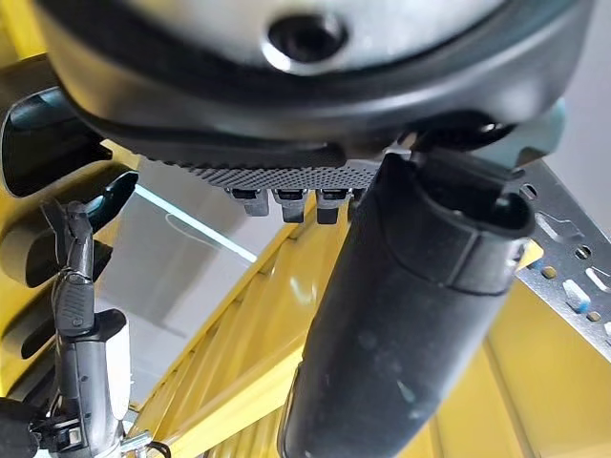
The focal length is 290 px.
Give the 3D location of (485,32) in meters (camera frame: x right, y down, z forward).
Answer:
(0.023, -0.029, 0.039)

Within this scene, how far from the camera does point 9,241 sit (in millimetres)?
387

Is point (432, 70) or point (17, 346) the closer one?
point (432, 70)

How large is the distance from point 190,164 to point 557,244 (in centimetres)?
23.3

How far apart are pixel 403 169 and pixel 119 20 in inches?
1.99

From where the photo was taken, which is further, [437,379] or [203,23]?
[437,379]

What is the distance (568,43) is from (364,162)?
1.87 inches

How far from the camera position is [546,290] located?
222 millimetres

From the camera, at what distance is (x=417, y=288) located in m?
0.06

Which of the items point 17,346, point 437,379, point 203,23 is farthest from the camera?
point 17,346

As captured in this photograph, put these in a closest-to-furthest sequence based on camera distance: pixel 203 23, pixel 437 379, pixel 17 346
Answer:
pixel 203 23, pixel 437 379, pixel 17 346

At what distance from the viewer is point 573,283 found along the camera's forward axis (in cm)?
21.6

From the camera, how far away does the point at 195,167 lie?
74mm

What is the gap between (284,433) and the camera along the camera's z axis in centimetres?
10.0

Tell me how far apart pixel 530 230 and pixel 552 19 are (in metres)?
0.03

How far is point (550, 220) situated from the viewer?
0.19 meters

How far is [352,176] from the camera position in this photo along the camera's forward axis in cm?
9.3

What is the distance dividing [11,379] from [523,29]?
1089 mm

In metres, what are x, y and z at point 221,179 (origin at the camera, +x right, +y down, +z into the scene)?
(-0.034, -0.022, 0.101)

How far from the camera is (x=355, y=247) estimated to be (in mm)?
65

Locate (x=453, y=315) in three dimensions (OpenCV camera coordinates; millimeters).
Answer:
(26, 14, 57)

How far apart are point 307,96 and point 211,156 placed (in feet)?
0.09
